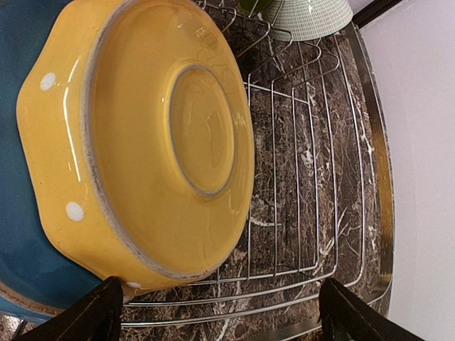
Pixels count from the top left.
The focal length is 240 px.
**to point at the yellow dotted plate seen at (135,121) how must the gripper move in left right and up down**
Left by 3.5 centimeters and up by 6.5 centimeters

